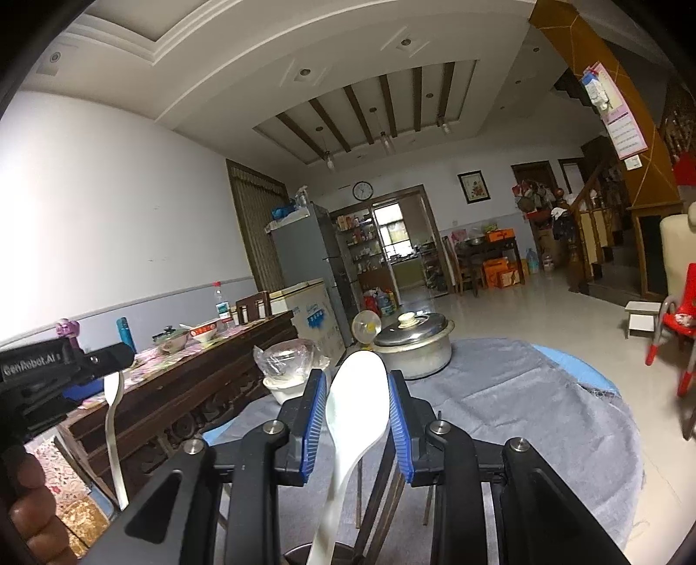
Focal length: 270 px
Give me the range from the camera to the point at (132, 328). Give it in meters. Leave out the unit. 1.23
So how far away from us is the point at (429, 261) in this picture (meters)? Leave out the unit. 4.99
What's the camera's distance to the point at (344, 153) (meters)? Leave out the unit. 3.83
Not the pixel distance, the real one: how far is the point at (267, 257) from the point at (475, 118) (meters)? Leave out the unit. 3.88
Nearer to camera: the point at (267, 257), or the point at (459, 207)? point at (267, 257)
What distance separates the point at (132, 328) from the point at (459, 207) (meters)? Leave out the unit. 4.91
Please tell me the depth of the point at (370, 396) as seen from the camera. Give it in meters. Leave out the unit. 0.12
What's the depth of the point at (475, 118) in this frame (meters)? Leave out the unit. 3.20
